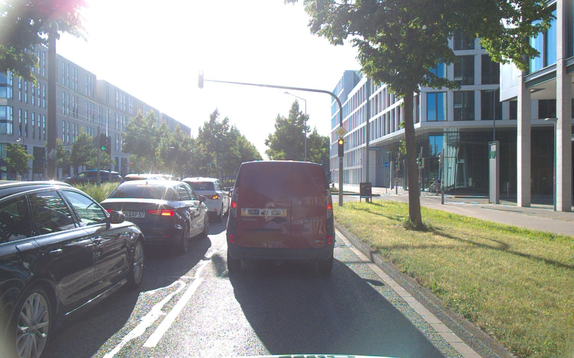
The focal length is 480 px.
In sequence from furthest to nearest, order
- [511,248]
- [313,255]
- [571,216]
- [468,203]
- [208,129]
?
[208,129]
[468,203]
[571,216]
[511,248]
[313,255]

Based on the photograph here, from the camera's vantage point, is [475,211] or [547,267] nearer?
[547,267]

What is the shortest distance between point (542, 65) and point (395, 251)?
2287 cm

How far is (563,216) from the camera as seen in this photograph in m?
21.1

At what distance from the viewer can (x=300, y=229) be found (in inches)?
294

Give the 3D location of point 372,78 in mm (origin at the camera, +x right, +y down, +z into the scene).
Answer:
(2384, -2747, 14282)

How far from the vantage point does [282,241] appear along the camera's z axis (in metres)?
7.45

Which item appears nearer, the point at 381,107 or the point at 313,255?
the point at 313,255

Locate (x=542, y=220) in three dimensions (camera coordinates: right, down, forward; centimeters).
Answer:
(1014, 171, 1951)

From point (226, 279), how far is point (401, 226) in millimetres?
7691

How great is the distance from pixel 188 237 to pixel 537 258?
657 centimetres

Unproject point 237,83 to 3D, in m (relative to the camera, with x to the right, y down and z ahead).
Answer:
(-2.62, -4.28, 23.51)

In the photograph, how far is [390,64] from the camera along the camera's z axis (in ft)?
43.3

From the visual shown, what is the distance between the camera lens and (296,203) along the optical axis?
24.6 ft

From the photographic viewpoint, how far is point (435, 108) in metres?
49.7

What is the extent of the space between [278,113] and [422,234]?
58364 mm

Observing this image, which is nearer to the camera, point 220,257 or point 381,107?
point 220,257

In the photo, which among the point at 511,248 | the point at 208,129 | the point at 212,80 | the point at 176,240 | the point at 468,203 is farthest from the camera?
the point at 208,129

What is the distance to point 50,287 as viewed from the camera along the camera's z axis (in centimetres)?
404

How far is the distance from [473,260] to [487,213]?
1619cm

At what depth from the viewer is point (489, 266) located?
8.01 metres

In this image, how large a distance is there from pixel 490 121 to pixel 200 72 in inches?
1375

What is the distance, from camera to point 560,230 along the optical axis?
51.4 feet
